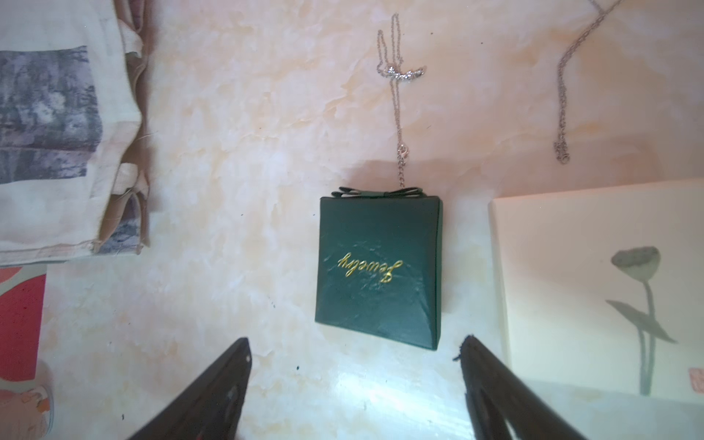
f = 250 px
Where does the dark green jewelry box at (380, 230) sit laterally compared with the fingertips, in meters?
right 0.016 m
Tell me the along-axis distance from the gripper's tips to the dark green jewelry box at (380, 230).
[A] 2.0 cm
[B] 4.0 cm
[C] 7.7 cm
[C] 7.7 cm
